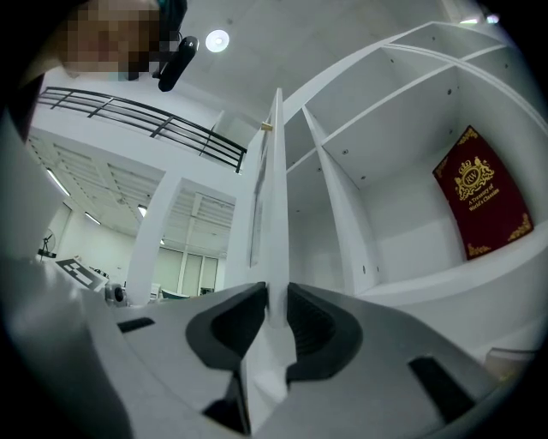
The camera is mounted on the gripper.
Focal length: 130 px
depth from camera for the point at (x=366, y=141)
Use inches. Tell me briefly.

From where the picture was taken, the point at (x=366, y=141) is about 9.8 inches away.

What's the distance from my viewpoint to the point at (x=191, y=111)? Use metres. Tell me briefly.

The estimated depth of the point at (x=191, y=111) from the camera is 2.312 metres.

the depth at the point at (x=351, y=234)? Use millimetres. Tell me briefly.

The estimated depth of the point at (x=351, y=234) from the camera is 194 millimetres.

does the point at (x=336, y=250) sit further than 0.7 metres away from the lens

No.

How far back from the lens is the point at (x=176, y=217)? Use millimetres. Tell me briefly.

The point at (x=176, y=217) has a depth from the camera of 2568 millimetres.

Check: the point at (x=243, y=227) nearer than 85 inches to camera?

Yes.

